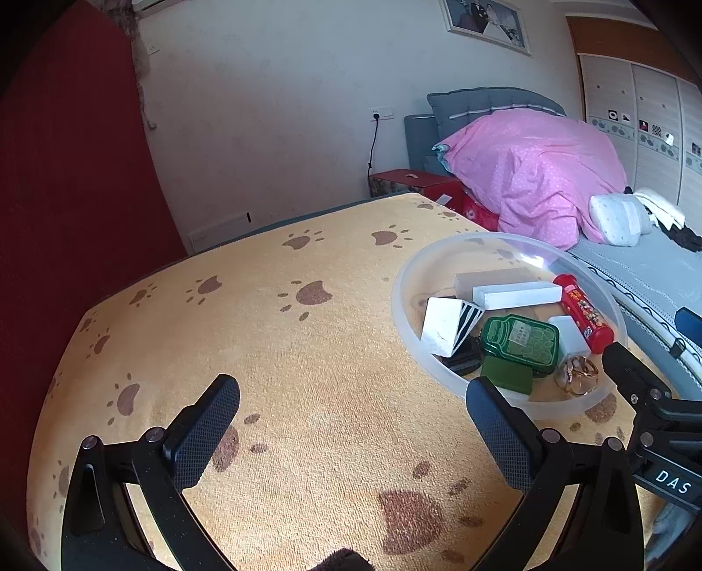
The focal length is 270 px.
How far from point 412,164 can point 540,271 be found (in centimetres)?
157.9

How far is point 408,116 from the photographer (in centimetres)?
142.4

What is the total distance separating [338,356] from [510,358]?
0.13m

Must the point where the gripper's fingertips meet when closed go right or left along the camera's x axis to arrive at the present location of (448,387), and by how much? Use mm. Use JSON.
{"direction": "right", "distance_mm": 57}

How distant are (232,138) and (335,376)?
1.51m

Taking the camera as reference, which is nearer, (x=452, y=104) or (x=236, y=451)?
(x=236, y=451)

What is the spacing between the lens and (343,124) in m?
1.36

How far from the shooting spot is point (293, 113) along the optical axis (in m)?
1.24

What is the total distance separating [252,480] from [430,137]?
1.80 m

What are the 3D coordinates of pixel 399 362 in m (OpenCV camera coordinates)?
(0.037, 0.050, 0.205)

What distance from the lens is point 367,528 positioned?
0.11m

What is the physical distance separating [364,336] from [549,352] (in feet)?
0.51

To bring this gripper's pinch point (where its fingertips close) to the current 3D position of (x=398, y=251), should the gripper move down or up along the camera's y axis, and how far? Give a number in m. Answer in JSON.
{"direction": "up", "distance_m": 0.094}

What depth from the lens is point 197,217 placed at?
1.35 meters

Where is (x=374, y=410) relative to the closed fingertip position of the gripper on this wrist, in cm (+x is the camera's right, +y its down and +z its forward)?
(1.6, 4.2, 4.6)

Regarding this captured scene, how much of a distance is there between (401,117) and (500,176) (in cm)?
81.6

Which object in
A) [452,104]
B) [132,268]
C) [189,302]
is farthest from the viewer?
[452,104]

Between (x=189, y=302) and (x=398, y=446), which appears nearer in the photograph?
(x=398, y=446)

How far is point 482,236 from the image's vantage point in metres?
0.28

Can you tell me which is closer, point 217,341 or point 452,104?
point 217,341

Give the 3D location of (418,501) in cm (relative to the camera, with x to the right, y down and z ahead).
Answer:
(3.8, 11.7, 12.1)

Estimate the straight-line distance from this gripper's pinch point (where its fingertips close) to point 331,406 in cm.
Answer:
6.9

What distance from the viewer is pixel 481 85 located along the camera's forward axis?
4.617 feet

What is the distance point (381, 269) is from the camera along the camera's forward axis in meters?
0.31

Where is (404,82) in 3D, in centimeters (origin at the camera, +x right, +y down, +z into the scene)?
(33.5, -137.0, 129.8)

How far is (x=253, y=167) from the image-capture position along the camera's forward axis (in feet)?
4.36

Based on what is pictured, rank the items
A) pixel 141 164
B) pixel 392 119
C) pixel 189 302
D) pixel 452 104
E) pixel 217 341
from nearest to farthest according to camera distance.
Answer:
pixel 217 341 → pixel 189 302 → pixel 141 164 → pixel 452 104 → pixel 392 119
